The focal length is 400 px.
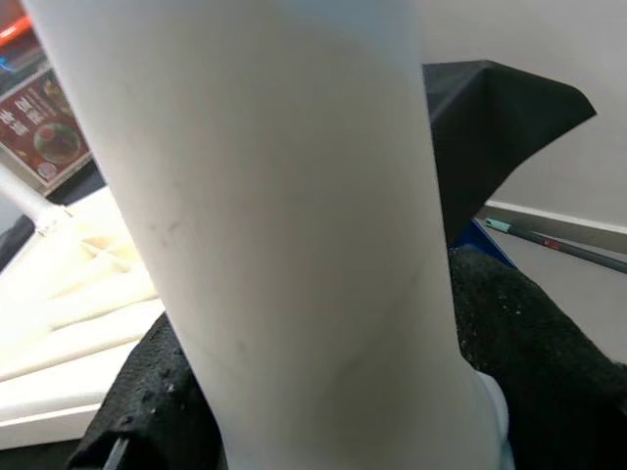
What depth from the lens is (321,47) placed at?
0.052 metres

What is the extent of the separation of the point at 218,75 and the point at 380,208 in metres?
0.029

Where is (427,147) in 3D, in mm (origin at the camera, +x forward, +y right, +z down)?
(66, 18, -14)

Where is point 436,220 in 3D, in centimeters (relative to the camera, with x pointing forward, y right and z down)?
(6.6, 2.0, -0.2)

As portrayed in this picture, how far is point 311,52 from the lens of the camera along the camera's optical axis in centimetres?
5.2

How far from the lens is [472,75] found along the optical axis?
15.07 inches

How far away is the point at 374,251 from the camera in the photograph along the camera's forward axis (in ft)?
0.203

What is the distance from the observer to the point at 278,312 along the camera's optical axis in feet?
0.199

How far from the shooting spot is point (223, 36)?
49 mm

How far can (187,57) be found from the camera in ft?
0.163

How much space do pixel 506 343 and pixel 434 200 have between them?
0.085ft

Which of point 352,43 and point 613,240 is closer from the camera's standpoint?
point 352,43

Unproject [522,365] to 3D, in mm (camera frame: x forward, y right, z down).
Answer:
(61, 32, 20)

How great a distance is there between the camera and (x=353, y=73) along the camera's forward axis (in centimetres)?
5.4

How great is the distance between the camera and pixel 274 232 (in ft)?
0.188

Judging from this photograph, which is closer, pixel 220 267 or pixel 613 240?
pixel 220 267

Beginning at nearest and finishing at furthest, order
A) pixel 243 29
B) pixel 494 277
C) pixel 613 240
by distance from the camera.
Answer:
pixel 243 29, pixel 494 277, pixel 613 240

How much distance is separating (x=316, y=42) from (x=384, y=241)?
3.0cm

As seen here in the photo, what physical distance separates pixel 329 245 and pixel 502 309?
0.107 feet

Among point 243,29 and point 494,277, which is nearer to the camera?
point 243,29

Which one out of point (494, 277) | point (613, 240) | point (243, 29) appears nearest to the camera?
point (243, 29)

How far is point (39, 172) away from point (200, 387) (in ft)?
2.573

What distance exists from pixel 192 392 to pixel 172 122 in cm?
4.0
